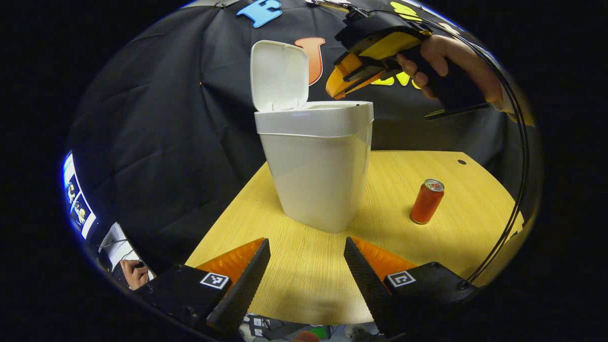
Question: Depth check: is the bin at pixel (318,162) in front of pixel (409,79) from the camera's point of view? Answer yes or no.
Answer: yes

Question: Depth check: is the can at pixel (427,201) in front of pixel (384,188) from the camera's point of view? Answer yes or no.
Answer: yes

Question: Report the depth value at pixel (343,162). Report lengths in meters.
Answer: about 0.239 m

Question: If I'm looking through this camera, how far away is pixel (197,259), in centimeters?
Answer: about 25.7 cm

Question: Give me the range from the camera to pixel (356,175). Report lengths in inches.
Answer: about 11.0 in

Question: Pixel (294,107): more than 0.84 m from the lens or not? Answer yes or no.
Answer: no

